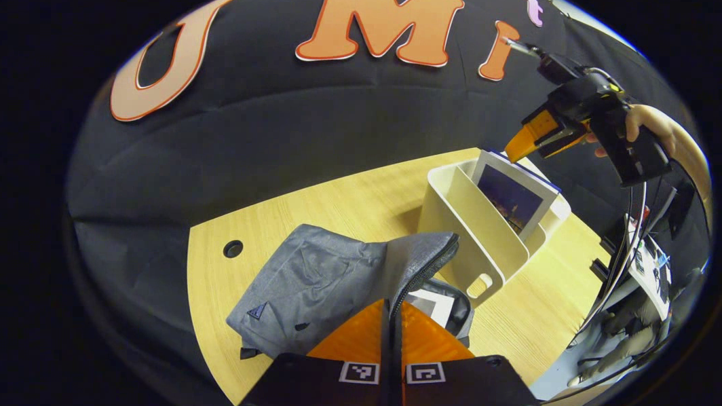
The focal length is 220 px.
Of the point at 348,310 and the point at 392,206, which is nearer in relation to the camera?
the point at 348,310

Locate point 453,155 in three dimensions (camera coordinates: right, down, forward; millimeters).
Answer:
(373, -229, 812)

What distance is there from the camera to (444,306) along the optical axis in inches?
12.63

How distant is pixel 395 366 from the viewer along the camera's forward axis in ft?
0.210

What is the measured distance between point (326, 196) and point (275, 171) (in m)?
0.164

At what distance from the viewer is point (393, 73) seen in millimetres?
423

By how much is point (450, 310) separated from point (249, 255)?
0.452 m

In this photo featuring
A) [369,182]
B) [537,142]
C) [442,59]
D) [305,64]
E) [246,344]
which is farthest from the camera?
[369,182]

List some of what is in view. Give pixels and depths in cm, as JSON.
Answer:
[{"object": "open schoolbag", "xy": [319, 288], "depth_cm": 35.7}]

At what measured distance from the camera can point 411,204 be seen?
0.583 meters

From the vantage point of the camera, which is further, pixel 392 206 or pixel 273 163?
pixel 392 206

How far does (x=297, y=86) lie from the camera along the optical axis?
0.366m

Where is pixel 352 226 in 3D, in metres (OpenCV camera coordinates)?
(-0.021, 0.064, 0.525)

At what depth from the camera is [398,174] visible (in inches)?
27.26

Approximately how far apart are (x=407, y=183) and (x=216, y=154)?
0.538 meters

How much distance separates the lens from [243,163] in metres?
0.458

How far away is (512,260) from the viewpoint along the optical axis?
1.059 feet

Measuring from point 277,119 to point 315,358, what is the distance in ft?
1.538
